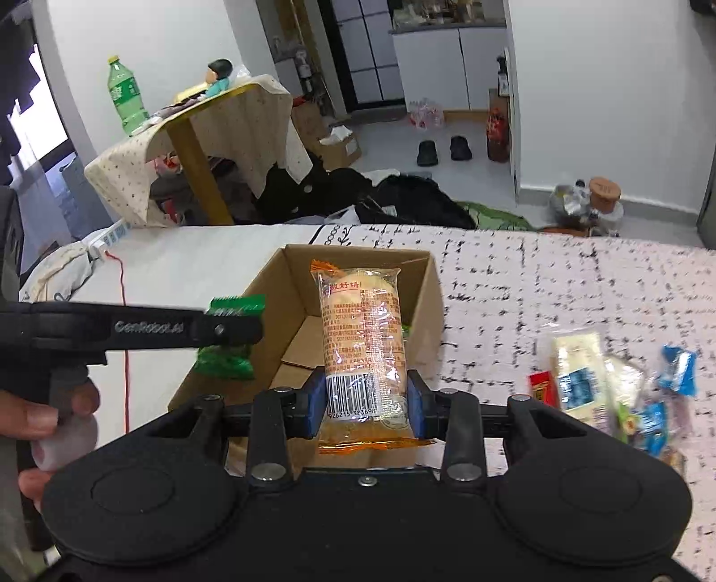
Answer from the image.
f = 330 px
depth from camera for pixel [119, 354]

Roughly 42.7 cm from the viewpoint.

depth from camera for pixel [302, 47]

Roughly 234.5 cm from the viewpoint.

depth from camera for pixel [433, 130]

Roughly 209.9 cm from the viewpoint.

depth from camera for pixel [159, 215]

Roughly 73.4 cm from the viewpoint.

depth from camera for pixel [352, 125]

Roughly 258.7 cm from the viewpoint.

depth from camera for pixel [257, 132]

Roughly 100.9 cm from the viewpoint.

